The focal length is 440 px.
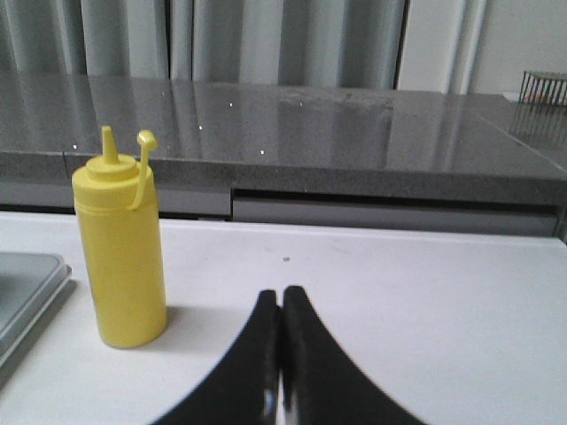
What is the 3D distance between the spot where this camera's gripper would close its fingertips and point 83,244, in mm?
283

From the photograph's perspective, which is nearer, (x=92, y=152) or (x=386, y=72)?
(x=92, y=152)

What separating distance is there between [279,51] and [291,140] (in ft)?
1.652

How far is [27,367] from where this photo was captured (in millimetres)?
376

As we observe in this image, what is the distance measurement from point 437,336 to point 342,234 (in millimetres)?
210

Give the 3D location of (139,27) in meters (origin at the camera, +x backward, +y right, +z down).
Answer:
(-1.090, -0.351, -0.432)

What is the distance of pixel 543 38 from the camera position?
3.471 ft

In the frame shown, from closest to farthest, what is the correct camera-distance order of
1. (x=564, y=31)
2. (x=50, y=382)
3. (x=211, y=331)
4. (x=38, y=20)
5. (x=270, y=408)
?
(x=270, y=408) → (x=50, y=382) → (x=211, y=331) → (x=564, y=31) → (x=38, y=20)

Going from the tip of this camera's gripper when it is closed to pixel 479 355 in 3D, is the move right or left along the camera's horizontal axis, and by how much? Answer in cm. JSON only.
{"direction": "right", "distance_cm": 18.2}

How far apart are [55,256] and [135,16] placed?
0.811 metres

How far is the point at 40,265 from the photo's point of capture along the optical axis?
45.1 cm

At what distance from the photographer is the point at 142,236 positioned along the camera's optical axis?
1.136 ft

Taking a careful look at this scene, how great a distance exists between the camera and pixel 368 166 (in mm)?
587

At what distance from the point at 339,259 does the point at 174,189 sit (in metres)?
0.251

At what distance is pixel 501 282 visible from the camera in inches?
20.43

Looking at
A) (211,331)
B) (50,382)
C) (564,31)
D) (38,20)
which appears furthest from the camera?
(38,20)

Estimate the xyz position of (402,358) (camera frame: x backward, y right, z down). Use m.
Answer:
(-0.403, 0.111, 0.143)

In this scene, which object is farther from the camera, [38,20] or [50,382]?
[38,20]

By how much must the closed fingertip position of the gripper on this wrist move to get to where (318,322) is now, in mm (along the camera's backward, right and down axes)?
(22, 5, -6)

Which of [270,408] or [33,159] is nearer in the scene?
[270,408]

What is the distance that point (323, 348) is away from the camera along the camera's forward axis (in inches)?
3.28

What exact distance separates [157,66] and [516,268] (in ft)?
3.076

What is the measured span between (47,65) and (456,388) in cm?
122.1

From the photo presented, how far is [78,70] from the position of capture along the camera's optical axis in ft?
3.772

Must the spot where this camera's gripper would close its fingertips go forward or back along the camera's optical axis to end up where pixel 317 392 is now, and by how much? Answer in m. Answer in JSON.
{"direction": "back", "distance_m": 0.048}

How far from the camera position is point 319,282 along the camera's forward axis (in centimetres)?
50.7

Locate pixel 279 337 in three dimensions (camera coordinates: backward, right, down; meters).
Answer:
(-0.088, 0.000, 0.027)
